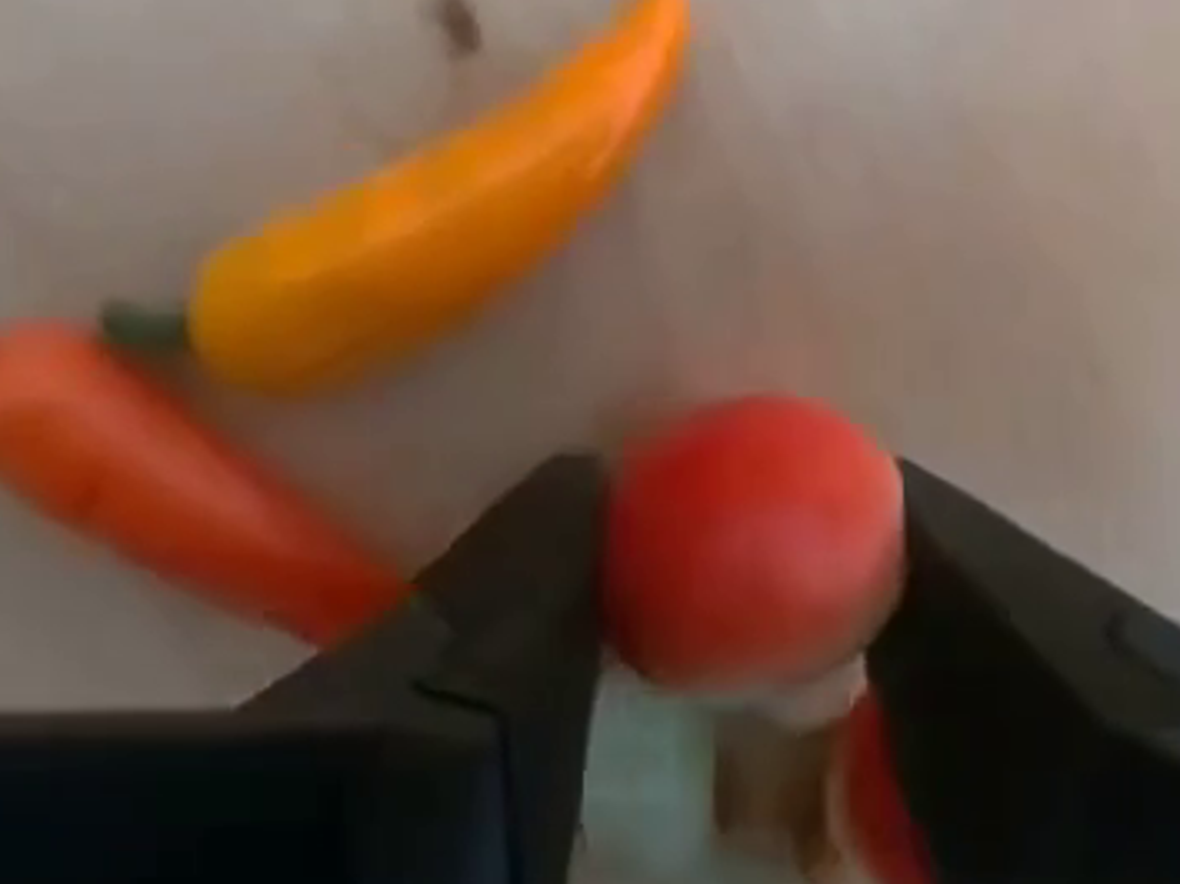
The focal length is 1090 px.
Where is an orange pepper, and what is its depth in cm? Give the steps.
Position in the image: (338, 288)
Opposite edges: (201, 364), (669, 88)
Size in the image = √((669 − 201)² + (364 − 88)²) = 543 px
Actual size ≈ 4.5 cm
Distance = focal length × actual size ÷ size in the image = 1090 × 4.5 ÷ 543 = 9.0 cm
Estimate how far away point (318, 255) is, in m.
0.088
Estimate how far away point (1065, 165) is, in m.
0.097
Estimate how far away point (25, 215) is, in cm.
9.5
